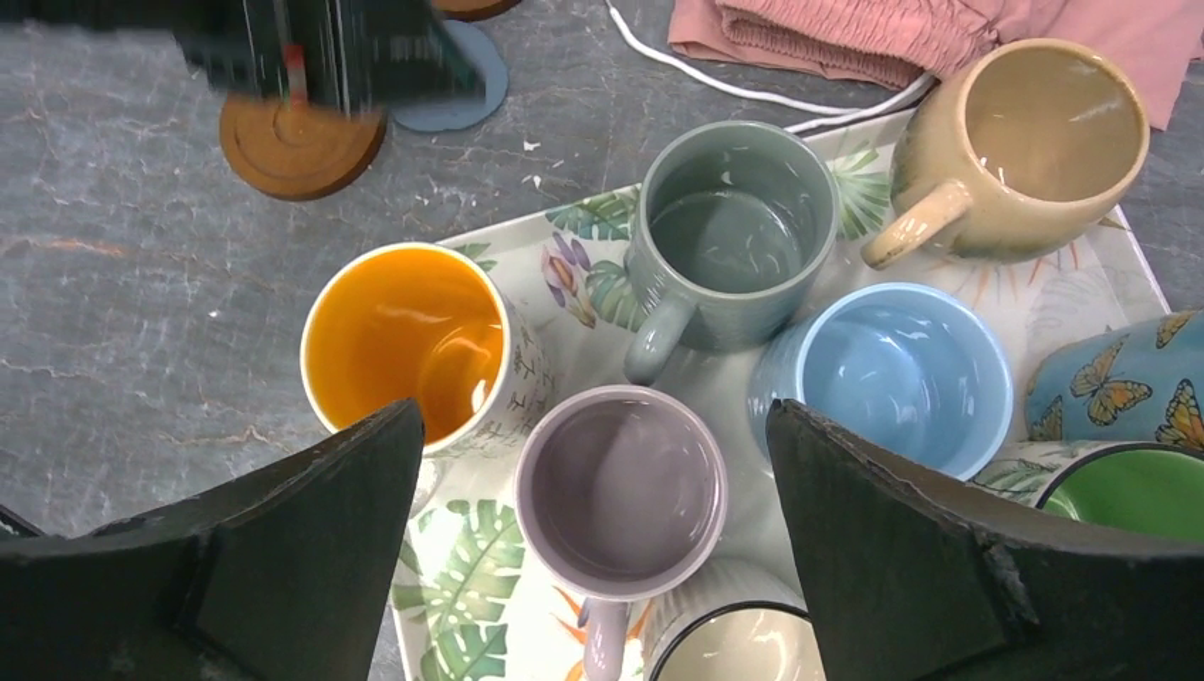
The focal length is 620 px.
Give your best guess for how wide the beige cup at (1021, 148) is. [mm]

Probably around 94 mm.

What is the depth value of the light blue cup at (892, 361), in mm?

The depth is 336 mm.

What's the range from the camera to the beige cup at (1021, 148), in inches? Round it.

The beige cup at (1021, 148) sits about 13 in away.

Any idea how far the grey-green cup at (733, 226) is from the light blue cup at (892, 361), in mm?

117 mm

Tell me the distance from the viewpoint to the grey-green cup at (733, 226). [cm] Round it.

Roughly 36 cm.

